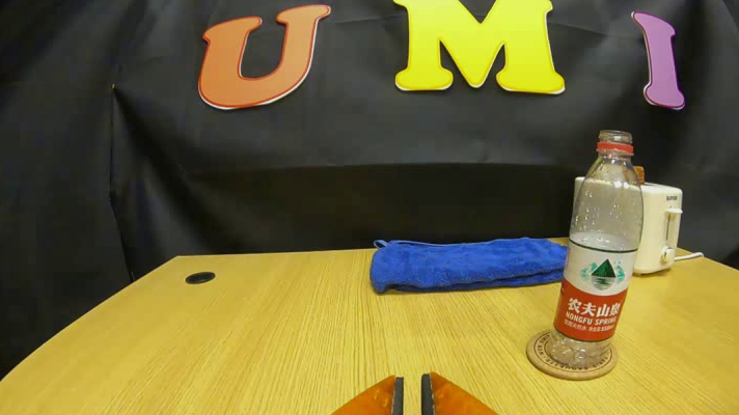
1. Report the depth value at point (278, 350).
28.4 centimetres
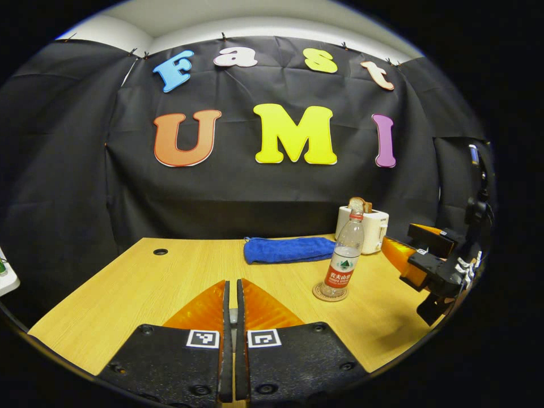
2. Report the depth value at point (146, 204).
62.0 centimetres
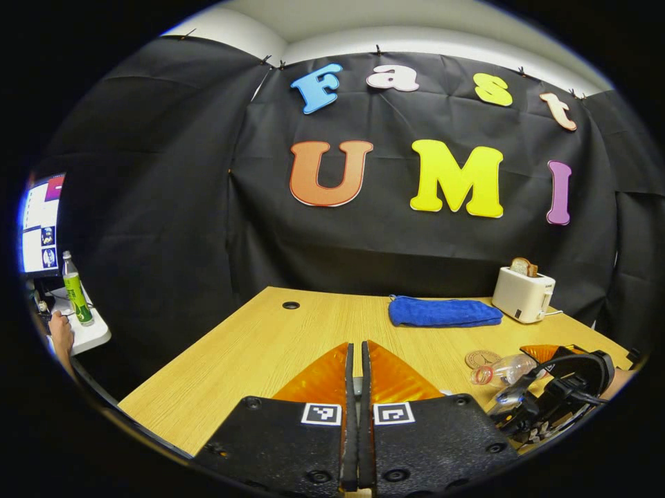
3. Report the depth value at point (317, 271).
76.7 centimetres
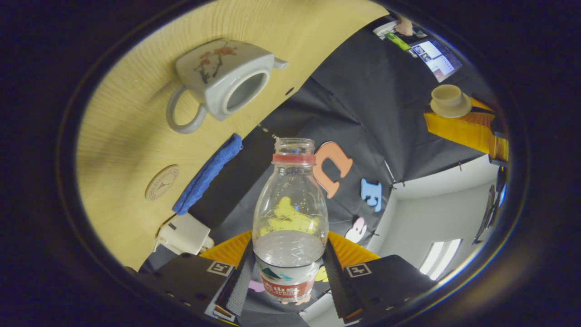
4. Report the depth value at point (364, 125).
99.8 centimetres
